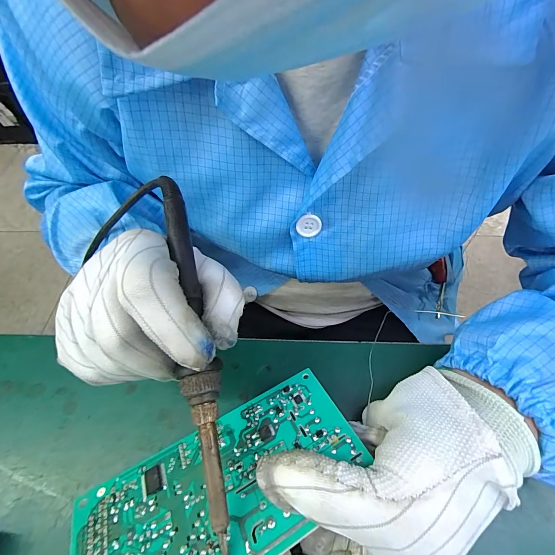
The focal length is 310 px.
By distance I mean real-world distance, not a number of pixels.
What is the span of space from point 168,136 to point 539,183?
23.9 centimetres

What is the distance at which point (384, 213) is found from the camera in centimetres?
21.5

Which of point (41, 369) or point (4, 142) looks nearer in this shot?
point (41, 369)

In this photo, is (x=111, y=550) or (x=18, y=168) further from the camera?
(x=18, y=168)

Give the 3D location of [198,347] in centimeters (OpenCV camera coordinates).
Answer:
(-3.5, 3.2, 14.7)

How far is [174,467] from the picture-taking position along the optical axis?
0.179 metres

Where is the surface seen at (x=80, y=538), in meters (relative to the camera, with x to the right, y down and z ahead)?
(-0.093, 0.125, 0.161)

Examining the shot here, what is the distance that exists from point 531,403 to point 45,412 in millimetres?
318

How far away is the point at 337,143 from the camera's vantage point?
18.4cm

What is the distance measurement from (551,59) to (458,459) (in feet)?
0.626

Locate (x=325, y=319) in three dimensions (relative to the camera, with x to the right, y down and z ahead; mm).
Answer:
(66, 54, 414)

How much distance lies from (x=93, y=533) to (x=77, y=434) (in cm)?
9.6

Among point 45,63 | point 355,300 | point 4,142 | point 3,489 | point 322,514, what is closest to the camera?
point 322,514

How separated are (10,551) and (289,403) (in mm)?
193

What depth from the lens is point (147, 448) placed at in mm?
230

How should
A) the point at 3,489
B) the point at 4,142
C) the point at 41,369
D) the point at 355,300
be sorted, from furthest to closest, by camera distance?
the point at 4,142 > the point at 355,300 > the point at 41,369 > the point at 3,489

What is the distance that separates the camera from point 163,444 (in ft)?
0.753

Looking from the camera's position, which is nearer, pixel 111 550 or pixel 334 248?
pixel 111 550

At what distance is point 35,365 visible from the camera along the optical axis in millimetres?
271

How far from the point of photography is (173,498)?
0.546 ft

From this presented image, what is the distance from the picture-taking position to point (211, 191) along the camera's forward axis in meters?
0.235

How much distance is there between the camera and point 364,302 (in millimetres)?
394

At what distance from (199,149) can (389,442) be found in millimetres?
209
